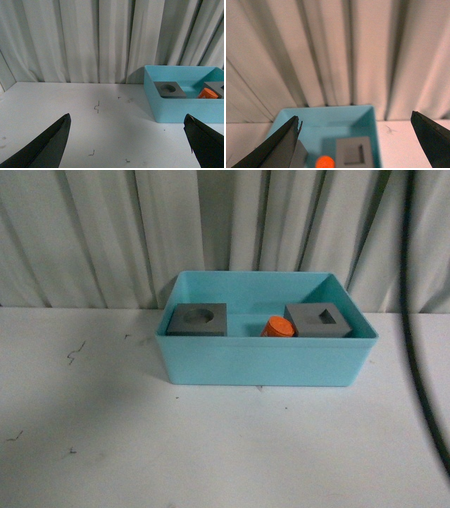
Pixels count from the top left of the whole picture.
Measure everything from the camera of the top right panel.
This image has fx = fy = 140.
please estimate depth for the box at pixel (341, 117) Looks like 46.7 centimeters.
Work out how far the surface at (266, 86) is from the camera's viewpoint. I'd say 42.0 centimeters.
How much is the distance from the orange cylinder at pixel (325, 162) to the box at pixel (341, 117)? It's about 16.1 centimeters.
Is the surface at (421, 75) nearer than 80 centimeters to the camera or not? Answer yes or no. Yes
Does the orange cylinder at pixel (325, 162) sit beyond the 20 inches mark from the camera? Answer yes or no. No
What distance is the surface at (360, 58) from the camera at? It's 32.2 centimeters away.
